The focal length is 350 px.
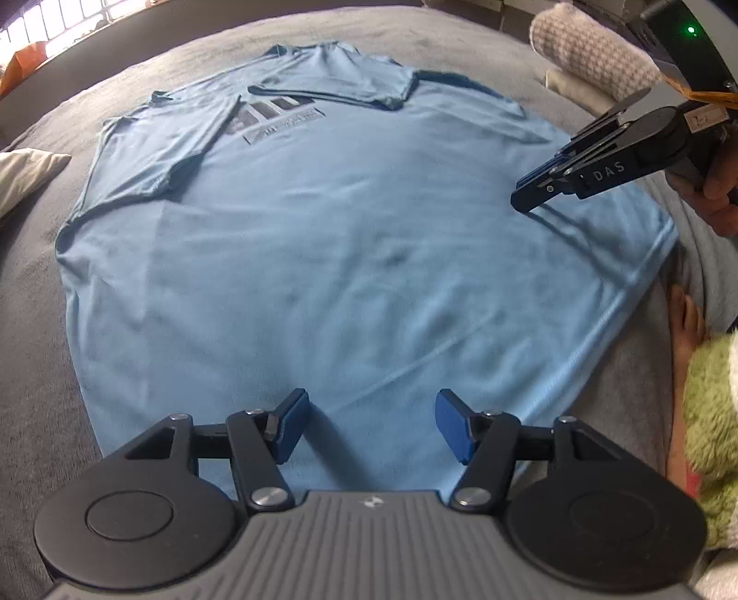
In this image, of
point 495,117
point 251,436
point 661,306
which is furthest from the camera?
point 495,117

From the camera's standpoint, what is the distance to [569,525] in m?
0.045

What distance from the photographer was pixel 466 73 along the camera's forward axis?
14.92 inches

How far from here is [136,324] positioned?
172mm

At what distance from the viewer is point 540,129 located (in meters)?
0.302

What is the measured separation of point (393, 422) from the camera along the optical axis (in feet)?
0.522

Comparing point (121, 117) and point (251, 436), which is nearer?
point (251, 436)

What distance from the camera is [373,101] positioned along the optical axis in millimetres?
303

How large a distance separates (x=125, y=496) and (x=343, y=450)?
113 mm

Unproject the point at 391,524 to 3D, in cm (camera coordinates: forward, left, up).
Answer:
(5.3, -0.3, -3.8)

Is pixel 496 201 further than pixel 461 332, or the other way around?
pixel 496 201

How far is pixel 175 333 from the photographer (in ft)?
0.562

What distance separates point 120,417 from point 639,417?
0.315 meters

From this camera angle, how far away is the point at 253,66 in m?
0.382

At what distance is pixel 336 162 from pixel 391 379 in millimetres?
174

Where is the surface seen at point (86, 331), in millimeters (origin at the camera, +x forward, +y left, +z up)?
(167, 188, -12)

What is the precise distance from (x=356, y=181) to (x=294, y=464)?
19.1 cm

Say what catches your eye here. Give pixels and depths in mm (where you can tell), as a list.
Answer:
- light blue T-shirt (350, 258): 202 mm
- knitted cushion (586, 50)
- dark printed logo (276, 117): 287 mm
- white pillow (27, 177)
- grey bed cover (32, 333)
